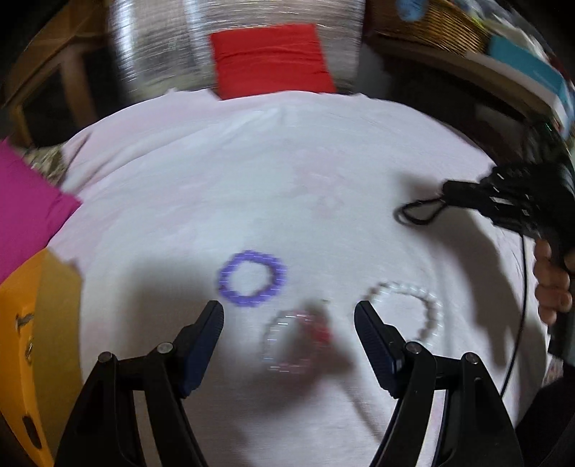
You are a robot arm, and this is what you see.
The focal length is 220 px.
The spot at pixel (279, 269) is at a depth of 17.7 cm.
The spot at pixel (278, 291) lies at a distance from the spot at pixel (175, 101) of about 50.0 cm.
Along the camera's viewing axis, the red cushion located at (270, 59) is 53.1 cm out.
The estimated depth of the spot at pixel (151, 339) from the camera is 13.8 cm.
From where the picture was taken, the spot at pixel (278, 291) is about 16.6 cm away.
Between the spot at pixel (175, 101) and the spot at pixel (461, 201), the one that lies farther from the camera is the spot at pixel (175, 101).
